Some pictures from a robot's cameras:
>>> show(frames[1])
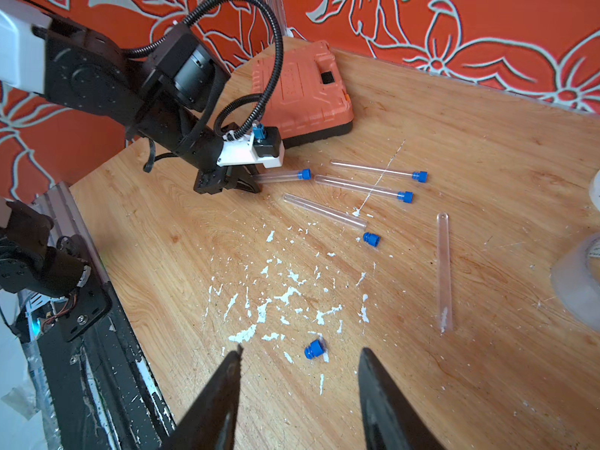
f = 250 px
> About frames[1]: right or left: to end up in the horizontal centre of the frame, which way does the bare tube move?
Left
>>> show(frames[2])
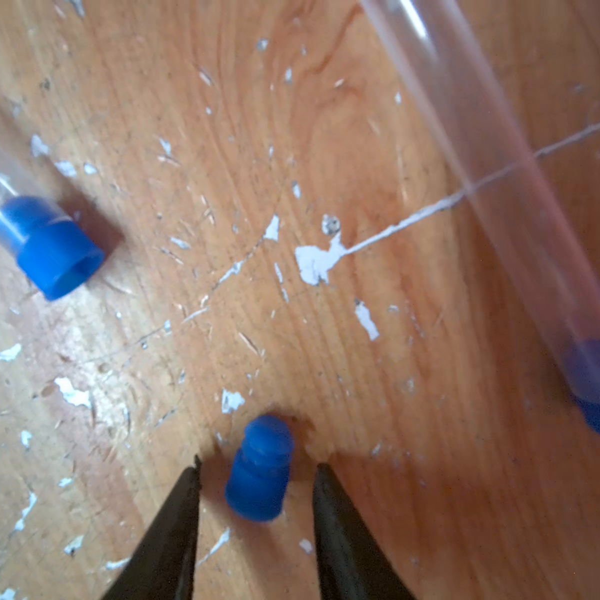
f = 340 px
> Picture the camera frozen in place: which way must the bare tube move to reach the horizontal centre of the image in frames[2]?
Left
